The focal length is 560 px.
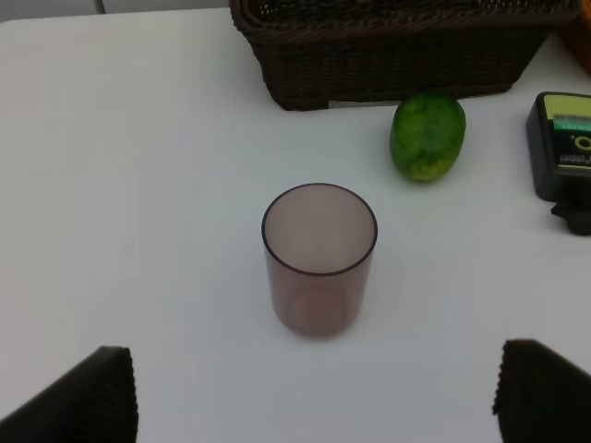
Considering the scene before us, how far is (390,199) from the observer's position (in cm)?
48.0

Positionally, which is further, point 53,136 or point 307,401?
point 53,136

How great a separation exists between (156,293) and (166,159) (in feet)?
0.454

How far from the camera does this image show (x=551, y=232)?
1.501ft

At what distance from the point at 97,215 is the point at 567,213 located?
0.380 meters

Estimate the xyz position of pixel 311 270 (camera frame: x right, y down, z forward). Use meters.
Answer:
(0.012, 0.036, 0.389)

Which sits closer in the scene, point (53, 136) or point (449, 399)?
point (449, 399)

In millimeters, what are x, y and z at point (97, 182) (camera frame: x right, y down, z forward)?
(-172, -32, 495)

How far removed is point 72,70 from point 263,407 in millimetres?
407

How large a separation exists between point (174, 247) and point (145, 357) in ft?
0.306

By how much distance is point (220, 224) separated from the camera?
467 millimetres

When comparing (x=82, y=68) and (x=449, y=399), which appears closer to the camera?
(x=449, y=399)

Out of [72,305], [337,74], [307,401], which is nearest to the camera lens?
[307,401]

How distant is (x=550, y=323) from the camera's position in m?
0.409

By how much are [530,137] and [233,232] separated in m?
0.279

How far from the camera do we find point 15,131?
53.4 cm

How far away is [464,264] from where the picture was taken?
44.0 cm

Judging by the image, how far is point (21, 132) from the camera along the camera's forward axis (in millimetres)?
533

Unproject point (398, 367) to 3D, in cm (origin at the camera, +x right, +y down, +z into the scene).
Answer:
(7.2, 10.3, 39.1)

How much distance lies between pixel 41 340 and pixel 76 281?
1.99 inches

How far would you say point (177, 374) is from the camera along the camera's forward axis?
39.1 centimetres

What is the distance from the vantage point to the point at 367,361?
0.394 m

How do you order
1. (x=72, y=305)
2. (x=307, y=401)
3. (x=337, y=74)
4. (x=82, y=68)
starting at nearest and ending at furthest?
(x=307, y=401) → (x=72, y=305) → (x=337, y=74) → (x=82, y=68)
